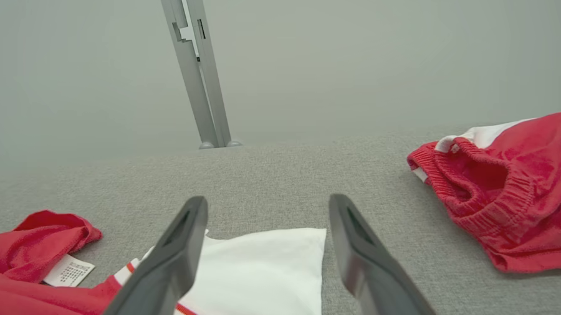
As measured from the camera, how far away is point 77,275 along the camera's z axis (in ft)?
0.729

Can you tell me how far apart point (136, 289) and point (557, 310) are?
229mm

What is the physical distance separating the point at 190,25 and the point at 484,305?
0.621m

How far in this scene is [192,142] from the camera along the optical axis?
2.407 feet

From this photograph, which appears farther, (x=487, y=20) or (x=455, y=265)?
(x=487, y=20)

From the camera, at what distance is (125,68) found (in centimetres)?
64.9

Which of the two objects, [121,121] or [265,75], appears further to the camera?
[121,121]

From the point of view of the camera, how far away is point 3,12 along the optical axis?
0.592 m

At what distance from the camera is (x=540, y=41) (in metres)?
0.606

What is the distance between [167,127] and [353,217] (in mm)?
691

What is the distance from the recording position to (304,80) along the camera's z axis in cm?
64.7

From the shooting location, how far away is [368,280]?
76 millimetres

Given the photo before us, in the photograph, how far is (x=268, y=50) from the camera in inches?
24.43

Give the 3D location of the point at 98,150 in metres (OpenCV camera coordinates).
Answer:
(-0.461, -0.019, 0.748)

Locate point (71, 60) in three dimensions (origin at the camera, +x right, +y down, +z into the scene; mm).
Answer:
(-451, -213, 641)

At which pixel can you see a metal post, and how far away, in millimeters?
[191,50], 630 millimeters

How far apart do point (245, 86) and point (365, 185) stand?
42.9 centimetres

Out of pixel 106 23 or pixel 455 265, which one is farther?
pixel 106 23
